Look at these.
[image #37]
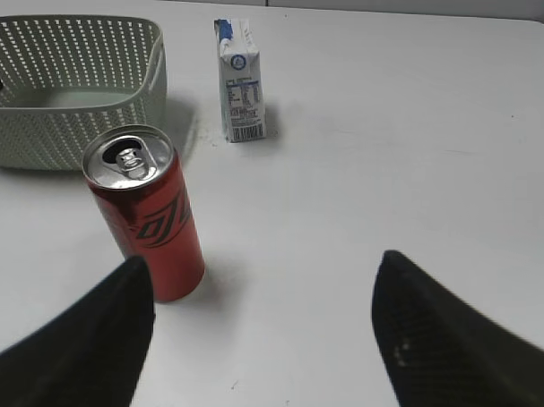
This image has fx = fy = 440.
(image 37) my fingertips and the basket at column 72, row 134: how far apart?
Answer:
Around 12.9 inches.
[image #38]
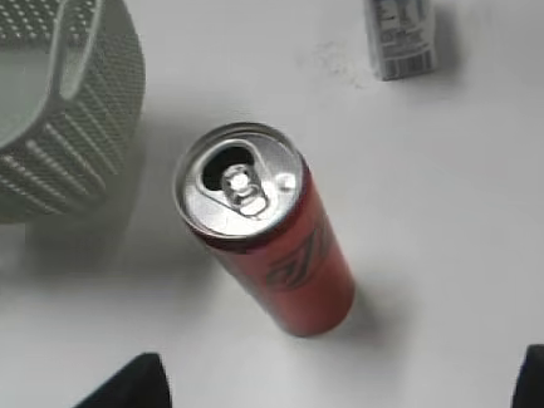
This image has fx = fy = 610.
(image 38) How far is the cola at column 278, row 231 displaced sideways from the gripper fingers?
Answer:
Left 1.0 inches.
